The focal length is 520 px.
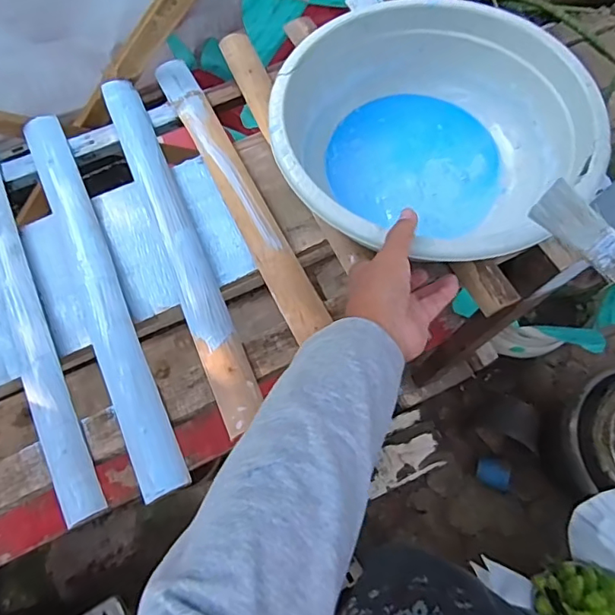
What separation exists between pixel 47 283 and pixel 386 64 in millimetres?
449

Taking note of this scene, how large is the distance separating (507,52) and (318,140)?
21.6 centimetres

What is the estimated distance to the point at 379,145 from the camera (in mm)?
581

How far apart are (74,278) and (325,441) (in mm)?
393

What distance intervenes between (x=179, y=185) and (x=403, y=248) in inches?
12.87

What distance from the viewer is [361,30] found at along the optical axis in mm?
547

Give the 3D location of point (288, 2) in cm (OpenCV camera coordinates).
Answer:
(-3.7, -59.0, 97.7)

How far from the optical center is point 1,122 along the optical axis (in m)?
0.61

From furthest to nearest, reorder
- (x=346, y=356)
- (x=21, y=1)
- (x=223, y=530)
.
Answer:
1. (x=21, y=1)
2. (x=346, y=356)
3. (x=223, y=530)

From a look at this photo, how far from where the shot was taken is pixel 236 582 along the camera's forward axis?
241mm

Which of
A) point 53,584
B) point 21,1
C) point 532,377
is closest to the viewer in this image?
point 21,1

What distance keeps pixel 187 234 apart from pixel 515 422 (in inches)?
35.99

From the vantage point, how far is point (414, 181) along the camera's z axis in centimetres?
56.8

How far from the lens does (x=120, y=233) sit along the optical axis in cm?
59.2

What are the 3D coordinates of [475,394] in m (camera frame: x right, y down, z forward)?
(0.410, 0.210, 1.317)

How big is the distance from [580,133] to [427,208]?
155 mm

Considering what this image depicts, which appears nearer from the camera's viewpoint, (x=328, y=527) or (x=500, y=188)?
(x=328, y=527)

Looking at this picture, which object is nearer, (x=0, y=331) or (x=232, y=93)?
(x=0, y=331)

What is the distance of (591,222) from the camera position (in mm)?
336

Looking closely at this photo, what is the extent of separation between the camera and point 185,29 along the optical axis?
1.11 metres

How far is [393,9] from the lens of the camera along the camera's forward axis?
53.7 centimetres

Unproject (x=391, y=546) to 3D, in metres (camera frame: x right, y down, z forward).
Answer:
(0.183, 0.527, 1.205)

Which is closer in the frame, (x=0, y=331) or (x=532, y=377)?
(x=0, y=331)
